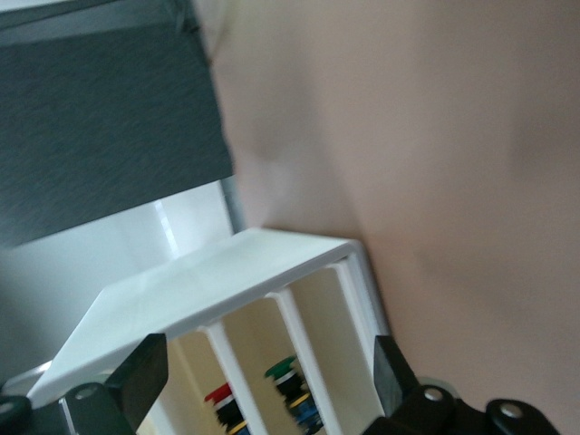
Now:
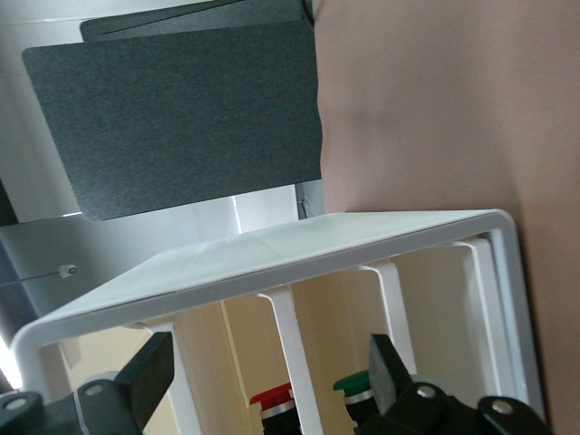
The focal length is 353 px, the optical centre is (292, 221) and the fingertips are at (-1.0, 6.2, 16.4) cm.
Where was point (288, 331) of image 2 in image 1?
[223, 348]
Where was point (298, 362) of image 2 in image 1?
[233, 367]
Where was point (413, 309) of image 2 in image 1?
[309, 317]
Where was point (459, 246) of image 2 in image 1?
[330, 267]
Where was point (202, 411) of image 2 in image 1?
[170, 415]
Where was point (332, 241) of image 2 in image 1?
[245, 277]
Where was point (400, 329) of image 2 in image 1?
[300, 333]
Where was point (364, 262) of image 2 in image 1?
[268, 292]
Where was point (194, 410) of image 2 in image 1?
[165, 415]
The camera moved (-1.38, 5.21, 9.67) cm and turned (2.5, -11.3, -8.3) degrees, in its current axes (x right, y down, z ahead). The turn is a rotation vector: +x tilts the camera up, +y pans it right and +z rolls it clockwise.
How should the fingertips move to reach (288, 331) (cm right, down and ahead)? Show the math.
In image 1: (223, 348)
Lens distortion: small
With the camera's turn undone = (223, 348) rotated by (-2.5, 11.3, 8.3) degrees = (274, 356)
Shift in y = 356 - 331 = 25 px
Pixels from centre = 356 - 221 = 135 px
Depth = (focal length · move down - pixels from centre · move ahead) / shift = (353 · 5.21 - 135 · 9.67) / 25 = (1839.13 - 1305.45) / 25 = 533.68 / 25 = 21.3 cm
Right of the camera = (x - centre x) · depth / focal length = (288 - 292) · 21.3 / 353 = -0.2 cm
Down from the camera = (y - centre y) · depth / focal length = (331 - 221) · 21.3 / 353 = 6.6 cm
Offset = (right, down, depth) - fingertips = (-0.2, 6.6, 21.3) - (-1.0, 6.2, 16.4) = (0.8, 0.4, 4.9) cm
Between the fingers? no
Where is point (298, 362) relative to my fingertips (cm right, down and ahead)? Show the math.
In image 1: (233, 367)
Lens distortion: small, but the point shifts too little to triangulate reliably
Estimated depth ≈ 20.3 cm
Right of the camera = (x - centre x) · depth / focal length = (298 - 292) · 20.3 / 353 = 0.3 cm
Down from the camera = (y - centre y) · depth / focal length = (362 - 221) · 20.3 / 353 = 8.1 cm
Offset = (right, down, depth) - fingertips = (0.3, 8.1, 20.3) - (-1.0, 6.2, 16.4) = (1.3, 1.9, 3.9) cm
Between the fingers? no
